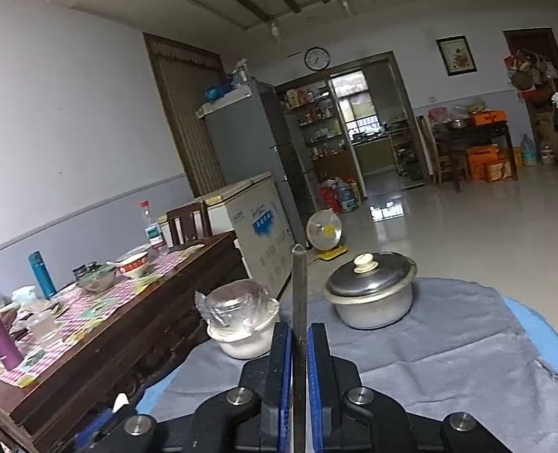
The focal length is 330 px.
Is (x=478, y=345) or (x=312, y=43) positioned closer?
(x=478, y=345)

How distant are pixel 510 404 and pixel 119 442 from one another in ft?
1.662

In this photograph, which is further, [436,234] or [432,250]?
[436,234]

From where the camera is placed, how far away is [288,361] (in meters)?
0.099

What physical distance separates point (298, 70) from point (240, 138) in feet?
6.833

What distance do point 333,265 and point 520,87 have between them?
395.2 centimetres

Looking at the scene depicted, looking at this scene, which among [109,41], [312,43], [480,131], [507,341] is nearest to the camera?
[507,341]

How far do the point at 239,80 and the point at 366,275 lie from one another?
294.5 cm

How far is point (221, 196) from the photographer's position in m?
1.979

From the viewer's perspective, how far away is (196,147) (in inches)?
119.77

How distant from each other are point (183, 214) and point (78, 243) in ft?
2.143

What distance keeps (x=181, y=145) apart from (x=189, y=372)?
8.081ft

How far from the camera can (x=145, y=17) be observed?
2.405 metres

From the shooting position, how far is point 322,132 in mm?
4838

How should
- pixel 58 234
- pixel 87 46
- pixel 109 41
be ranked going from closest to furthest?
pixel 58 234 → pixel 87 46 → pixel 109 41

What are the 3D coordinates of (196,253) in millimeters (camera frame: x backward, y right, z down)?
(-1065, -276, 88)

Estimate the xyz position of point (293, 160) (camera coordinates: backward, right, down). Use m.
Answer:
(-3.571, 0.158, -0.727)

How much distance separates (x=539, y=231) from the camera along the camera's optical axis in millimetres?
1913

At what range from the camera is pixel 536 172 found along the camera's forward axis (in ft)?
10.595

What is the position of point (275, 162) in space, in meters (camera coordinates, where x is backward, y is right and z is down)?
(-3.152, -0.036, -0.625)

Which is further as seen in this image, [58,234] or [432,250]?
[432,250]

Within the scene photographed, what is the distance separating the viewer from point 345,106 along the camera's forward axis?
4783mm

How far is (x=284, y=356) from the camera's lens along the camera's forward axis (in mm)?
100
